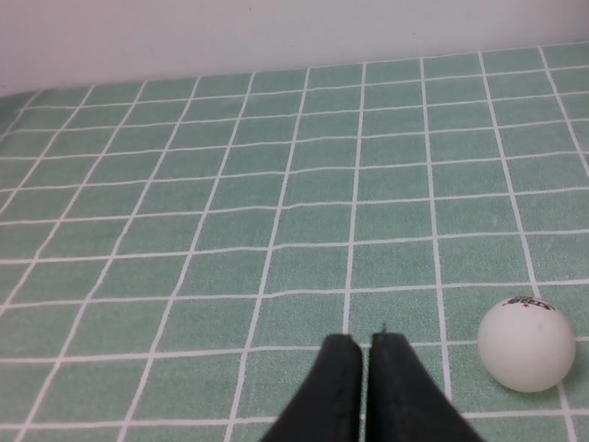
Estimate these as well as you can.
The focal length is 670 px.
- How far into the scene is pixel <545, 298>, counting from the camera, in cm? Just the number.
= 31.7
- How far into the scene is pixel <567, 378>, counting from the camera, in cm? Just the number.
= 28.0
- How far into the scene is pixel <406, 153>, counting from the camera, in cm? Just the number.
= 43.0
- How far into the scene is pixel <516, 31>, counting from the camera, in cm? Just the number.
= 52.4
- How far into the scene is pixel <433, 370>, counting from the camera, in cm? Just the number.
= 29.2
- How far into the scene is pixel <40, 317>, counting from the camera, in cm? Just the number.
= 35.1
